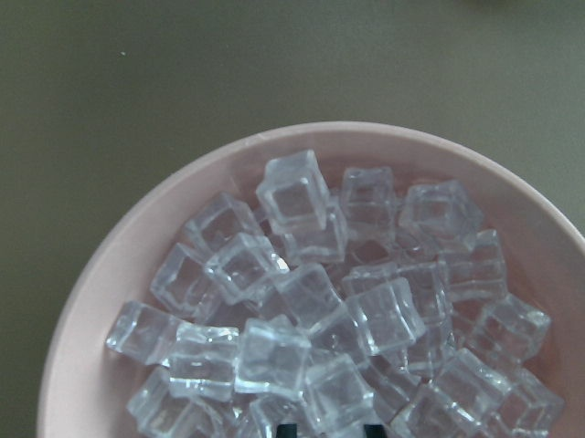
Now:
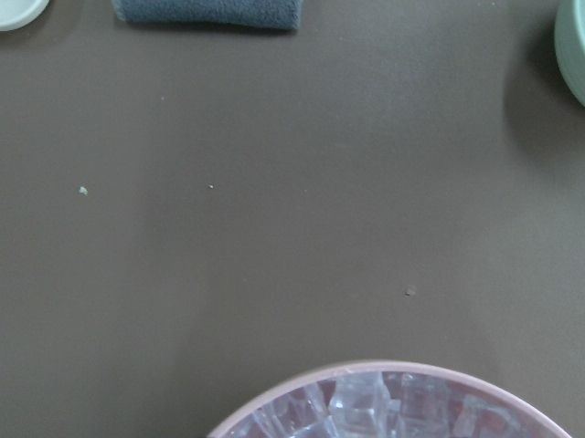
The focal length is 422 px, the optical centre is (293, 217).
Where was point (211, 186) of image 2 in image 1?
[122, 52]
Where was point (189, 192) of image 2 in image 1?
[98, 62]
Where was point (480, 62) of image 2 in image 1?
out of view
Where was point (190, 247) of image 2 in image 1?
[106, 120]
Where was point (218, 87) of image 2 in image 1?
out of view
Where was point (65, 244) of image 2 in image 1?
out of view
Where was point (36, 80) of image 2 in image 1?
out of view
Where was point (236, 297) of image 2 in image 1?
[163, 166]
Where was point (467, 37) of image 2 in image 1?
out of view
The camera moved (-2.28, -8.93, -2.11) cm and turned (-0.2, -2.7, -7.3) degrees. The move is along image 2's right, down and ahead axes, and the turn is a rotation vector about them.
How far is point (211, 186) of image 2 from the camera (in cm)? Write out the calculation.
Match in image 1: (122, 52)
Lens distortion: small
With the camera's turn undone = (122, 52) rotated by (0.2, 2.7, 7.3) degrees = (166, 34)
Shift in y = 34 − 186 = -152 px
Pixels from centre = 34 − 217 = -183 px
Depth = (focal length × move down − pixels from centre × move ahead) ÷ shift = (422 × (-8.93) − (-183) × (-2.11)) ÷ (-152) = (-3768.46 − 386.13) ÷ (-152) = -4154.59 ÷ (-152) = 27.3 cm
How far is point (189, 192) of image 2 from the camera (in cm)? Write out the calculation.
Match in image 1: (98, 62)
Lens distortion: small
With the camera's turn undone = (98, 62) rotated by (0.2, 2.7, 7.3) degrees = (142, 41)
Shift in y = 41 − 192 = -151 px
Pixels from centre = 41 − 217 = -176 px
Depth = (focal length × move down − pixels from centre × move ahead) ÷ shift = (422 × (-8.93) − (-176) × (-2.11)) ÷ (-151) = (-3768.46 − 371.36) ÷ (-151) = -4139.82 ÷ (-151) = 27.4 cm
